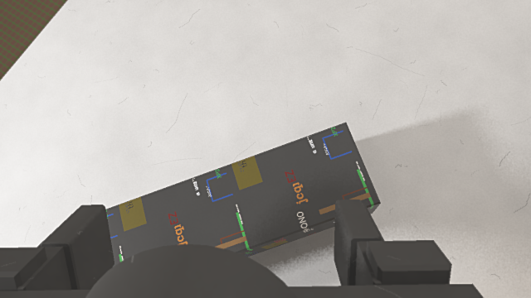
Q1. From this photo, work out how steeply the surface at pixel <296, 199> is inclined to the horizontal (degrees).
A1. 0

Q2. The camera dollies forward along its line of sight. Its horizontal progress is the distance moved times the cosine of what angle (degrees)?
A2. 71

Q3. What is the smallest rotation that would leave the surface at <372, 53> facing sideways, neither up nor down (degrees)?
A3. 90

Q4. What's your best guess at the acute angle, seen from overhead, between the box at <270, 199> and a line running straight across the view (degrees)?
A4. 18

